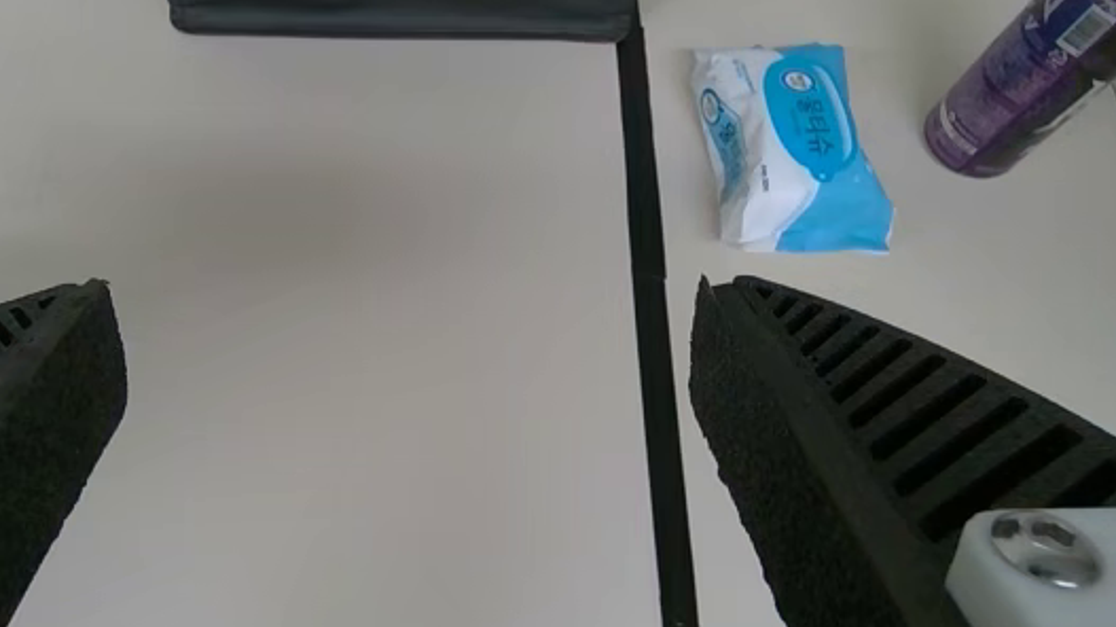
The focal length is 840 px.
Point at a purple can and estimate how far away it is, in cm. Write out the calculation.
Location: (1040, 62)
Opposite edges: (1016, 17), (1096, 90)
Size in pixels = √((1096 - 1016)² + (90 - 17)²) = 108 px
Physical size ≈ 5.3 cm
Distance = focal length · physical size / size in pixels = 840 · 5.3 / 108 = 41.2 cm
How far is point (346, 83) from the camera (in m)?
0.525
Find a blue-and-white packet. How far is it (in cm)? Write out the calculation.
Location: (795, 155)
Opposite edges: (772, 50), (812, 251)
Size in pixels = √((812 - 772)² + (251 - 50)²) = 205 px
Physical size ≈ 11.8 cm
Distance = focal length · physical size / size in pixels = 840 · 11.8 / 205 = 48.4 cm
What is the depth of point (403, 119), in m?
0.514
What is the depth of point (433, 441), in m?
0.431
